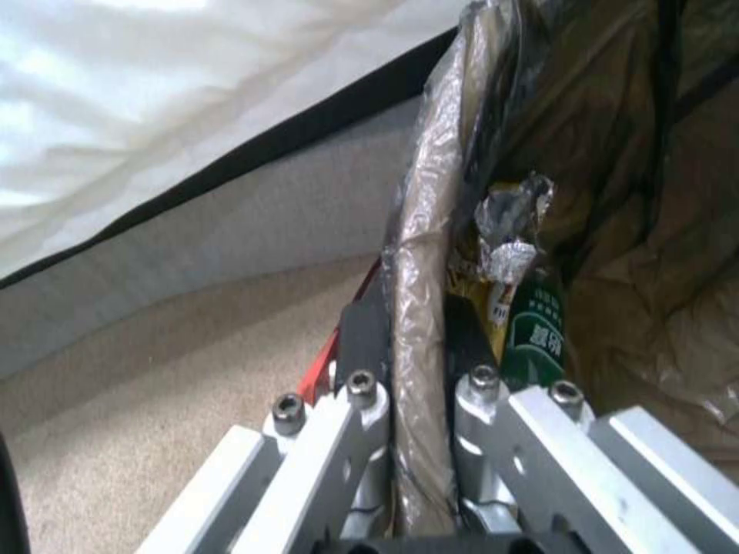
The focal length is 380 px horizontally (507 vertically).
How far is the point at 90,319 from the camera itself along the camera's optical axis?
21.88 inches

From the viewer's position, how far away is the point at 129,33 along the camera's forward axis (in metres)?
0.234

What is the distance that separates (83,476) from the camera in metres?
0.479

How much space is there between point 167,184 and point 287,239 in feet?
0.701

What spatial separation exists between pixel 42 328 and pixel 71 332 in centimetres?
3.4

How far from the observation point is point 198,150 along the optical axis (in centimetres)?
29.5

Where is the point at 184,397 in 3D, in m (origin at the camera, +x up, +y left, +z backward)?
(-0.120, 0.250, -0.505)

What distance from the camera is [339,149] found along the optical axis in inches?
16.25

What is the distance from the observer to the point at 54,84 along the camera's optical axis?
0.234m

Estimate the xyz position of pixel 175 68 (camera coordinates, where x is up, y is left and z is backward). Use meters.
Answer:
(0.107, 0.131, -0.252)

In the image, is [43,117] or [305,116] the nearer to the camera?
[43,117]

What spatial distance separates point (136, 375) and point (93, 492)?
0.119 m

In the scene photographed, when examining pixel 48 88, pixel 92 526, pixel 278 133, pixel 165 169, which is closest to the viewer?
pixel 48 88

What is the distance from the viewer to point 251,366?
512mm

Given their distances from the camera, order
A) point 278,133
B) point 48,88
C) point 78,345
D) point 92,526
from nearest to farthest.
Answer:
point 48,88 < point 278,133 < point 92,526 < point 78,345

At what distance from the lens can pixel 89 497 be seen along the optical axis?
18.30 inches

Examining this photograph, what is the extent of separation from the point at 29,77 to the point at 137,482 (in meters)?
0.378

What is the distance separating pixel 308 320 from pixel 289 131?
0.740 ft

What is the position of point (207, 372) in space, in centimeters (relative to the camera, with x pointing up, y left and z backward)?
(-9.6, 22.3, -51.6)

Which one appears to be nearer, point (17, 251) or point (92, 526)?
point (17, 251)

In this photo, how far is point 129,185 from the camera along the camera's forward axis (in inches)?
11.51

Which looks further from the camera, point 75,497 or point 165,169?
point 75,497

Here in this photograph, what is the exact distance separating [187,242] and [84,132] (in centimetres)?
24.7
